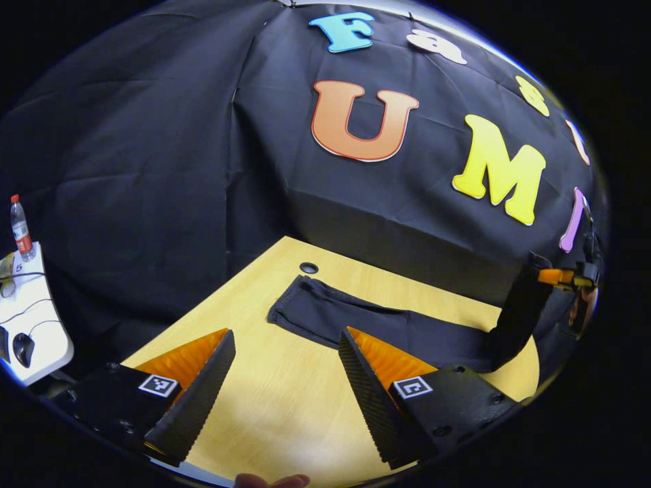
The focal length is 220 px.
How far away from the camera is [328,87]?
0.511m

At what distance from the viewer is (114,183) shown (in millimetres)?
372

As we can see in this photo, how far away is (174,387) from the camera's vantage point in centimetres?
5.3

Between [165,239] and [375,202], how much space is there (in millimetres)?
682

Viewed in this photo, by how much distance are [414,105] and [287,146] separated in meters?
0.424

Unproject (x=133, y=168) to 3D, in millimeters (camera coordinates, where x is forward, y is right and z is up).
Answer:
(399, -533, 255)

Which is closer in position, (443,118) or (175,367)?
(175,367)

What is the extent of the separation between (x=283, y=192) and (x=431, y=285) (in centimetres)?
61.4

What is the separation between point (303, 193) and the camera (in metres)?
0.657

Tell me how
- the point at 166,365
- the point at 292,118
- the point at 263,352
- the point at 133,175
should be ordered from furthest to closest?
the point at 292,118, the point at 133,175, the point at 263,352, the point at 166,365

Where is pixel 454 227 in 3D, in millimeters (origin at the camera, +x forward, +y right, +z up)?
(567, 389, 57)

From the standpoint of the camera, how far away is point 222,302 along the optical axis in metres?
0.367

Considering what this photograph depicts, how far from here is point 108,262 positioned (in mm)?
443

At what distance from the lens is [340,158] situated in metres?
0.594

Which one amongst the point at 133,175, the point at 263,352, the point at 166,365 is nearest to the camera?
the point at 166,365

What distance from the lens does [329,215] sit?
26.35 inches

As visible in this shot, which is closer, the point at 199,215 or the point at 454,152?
the point at 454,152

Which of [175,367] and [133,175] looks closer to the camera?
[175,367]

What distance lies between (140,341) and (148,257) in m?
0.513

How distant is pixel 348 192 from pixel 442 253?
1.180 feet

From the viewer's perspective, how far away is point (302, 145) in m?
0.608

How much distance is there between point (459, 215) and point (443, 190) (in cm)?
9.8

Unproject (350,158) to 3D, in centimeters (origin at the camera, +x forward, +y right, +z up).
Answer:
(58.6, 8.0, 27.9)
